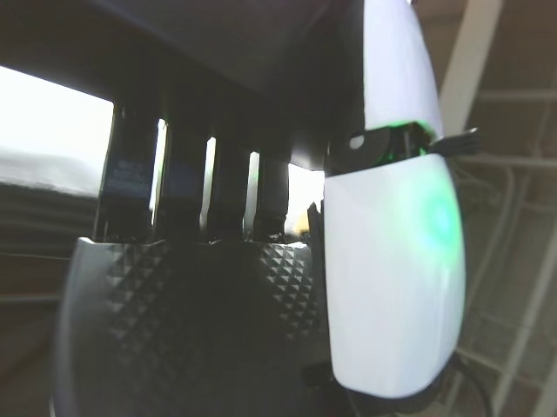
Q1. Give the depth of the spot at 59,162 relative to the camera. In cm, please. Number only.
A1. 33.4

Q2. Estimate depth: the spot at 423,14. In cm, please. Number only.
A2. 193.9

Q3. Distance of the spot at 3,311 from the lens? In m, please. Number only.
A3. 0.425

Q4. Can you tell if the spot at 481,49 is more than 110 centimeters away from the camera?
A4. Yep.

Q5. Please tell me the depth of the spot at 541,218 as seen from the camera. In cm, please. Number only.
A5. 193.8

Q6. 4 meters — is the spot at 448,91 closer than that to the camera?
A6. Yep.

